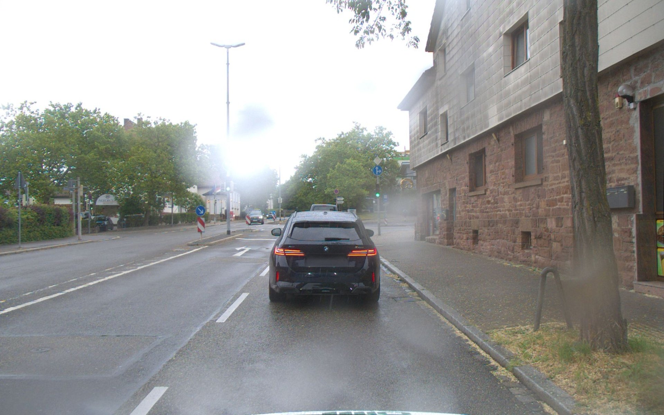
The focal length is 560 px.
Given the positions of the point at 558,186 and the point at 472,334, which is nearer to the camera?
the point at 472,334

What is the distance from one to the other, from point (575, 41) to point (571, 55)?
5.3 inches

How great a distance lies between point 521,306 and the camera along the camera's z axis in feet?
27.0

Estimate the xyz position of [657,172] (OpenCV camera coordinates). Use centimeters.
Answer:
(522, -50, 911)

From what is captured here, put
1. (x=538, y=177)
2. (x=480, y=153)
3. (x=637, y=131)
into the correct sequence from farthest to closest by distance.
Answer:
(x=480, y=153) → (x=538, y=177) → (x=637, y=131)

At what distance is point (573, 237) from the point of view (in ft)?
37.3

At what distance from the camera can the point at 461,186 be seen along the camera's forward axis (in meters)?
19.5

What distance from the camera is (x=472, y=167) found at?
1848cm

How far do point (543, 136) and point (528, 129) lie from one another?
47 centimetres

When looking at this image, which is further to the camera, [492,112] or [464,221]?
[464,221]

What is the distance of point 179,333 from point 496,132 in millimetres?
11532

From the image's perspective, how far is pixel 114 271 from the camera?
538 inches

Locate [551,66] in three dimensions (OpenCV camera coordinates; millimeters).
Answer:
(4569, -2810, 11950)

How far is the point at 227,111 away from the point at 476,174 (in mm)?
17213

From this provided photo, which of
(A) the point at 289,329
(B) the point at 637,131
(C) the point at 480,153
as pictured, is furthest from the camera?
(C) the point at 480,153

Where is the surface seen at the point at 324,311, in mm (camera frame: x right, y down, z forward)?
(-198, 1556, 8538)

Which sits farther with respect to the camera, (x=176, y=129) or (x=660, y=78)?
(x=176, y=129)

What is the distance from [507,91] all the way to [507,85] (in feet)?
0.46

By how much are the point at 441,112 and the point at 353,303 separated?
1358cm

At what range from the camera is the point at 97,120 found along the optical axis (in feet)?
180

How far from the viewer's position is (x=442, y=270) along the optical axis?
13.3 m

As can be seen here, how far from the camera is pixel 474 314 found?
794cm

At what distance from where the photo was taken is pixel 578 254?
11.3 meters
